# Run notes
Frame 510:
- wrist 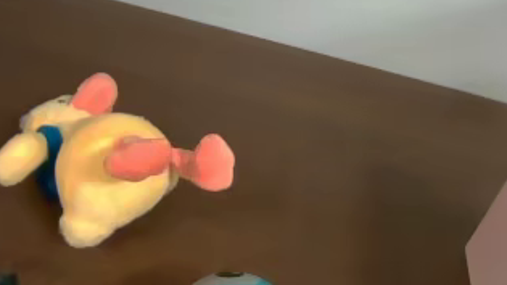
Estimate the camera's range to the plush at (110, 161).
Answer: Roughly 0.259 m.
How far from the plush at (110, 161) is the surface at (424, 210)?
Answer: Roughly 0.257 m.
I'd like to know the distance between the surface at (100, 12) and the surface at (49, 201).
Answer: Roughly 0.294 m.
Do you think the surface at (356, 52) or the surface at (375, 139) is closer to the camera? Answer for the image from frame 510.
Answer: The surface at (375, 139).
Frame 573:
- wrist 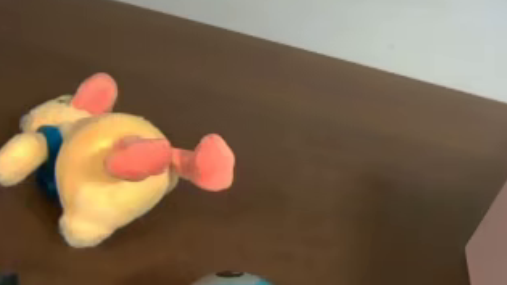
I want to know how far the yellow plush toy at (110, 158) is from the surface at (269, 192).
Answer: Roughly 0.152 m.
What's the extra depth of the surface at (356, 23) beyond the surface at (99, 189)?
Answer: Roughly 0.307 m.
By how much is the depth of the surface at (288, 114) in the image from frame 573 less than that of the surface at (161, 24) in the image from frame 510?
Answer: 0.092 m.
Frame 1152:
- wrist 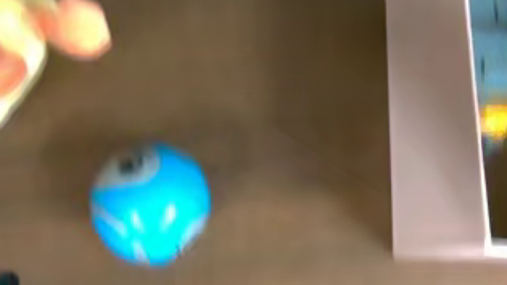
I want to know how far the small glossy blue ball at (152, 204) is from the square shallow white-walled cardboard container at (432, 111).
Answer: Roughly 0.151 m.
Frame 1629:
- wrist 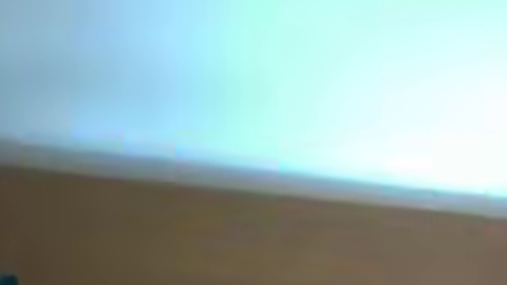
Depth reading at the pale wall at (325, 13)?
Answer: Roughly 0.477 m.
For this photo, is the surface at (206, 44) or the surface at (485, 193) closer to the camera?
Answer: The surface at (206, 44).
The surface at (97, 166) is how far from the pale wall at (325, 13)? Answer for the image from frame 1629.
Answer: Roughly 0.356 m.
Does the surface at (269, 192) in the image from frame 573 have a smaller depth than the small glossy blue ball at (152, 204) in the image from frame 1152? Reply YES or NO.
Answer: NO.
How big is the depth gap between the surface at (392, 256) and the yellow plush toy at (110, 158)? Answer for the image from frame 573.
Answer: Roughly 0.098 m.
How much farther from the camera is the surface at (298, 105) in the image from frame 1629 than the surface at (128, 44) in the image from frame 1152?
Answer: 0.240 m.
